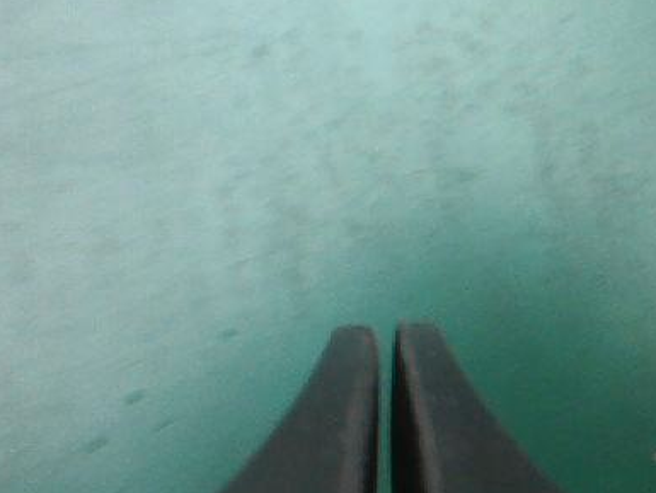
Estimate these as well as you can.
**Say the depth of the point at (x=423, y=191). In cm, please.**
31

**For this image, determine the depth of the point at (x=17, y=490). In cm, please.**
23

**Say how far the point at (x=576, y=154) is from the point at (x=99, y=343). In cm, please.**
20

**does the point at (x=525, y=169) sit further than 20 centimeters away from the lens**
yes

